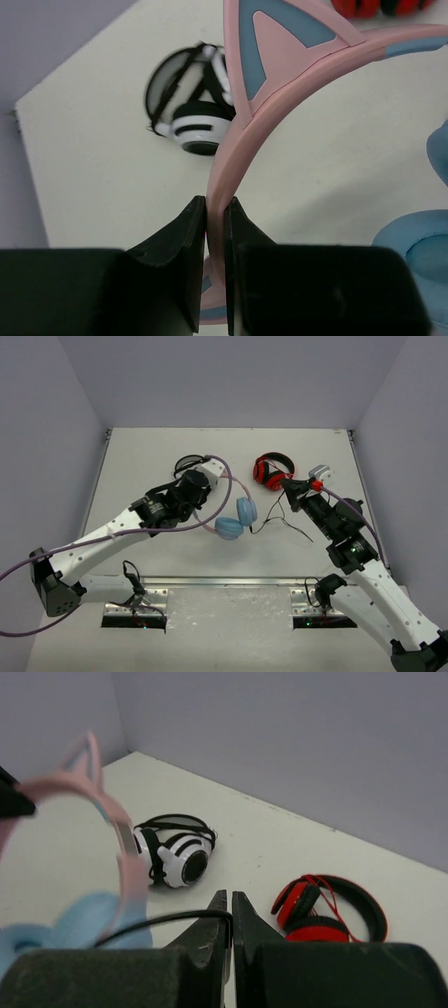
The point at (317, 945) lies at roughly 3.4 cm from the camera.
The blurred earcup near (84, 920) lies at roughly 21.7 cm from the camera.
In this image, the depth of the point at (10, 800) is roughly 25.7 cm.
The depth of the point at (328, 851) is 63.3 cm.
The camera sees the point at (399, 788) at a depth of 56.2 cm.
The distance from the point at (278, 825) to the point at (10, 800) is 53.6 cm.
